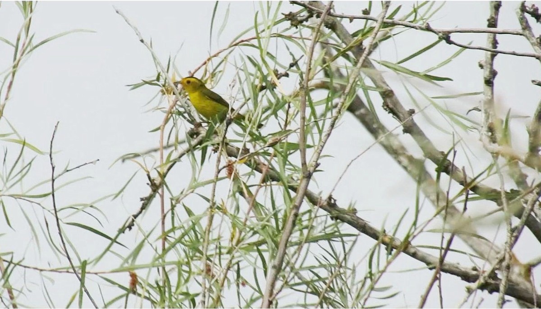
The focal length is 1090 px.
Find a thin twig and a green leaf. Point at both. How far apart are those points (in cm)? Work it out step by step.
Thin twig: at (155, 61), depth ~ 167.3 cm
Green leaf: at (95, 232), depth ~ 153.7 cm
Difference in the image plane ~ 26.2 cm
Depth difference = 167.3 - 153.7 = 13.6 cm
Total distance = sqrt(difference in the image plane**2 + depth difference**2) = sqrt(26.2**2 + 13.6**2) = 29.5 cm
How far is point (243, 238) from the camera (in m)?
1.544
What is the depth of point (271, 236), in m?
1.505
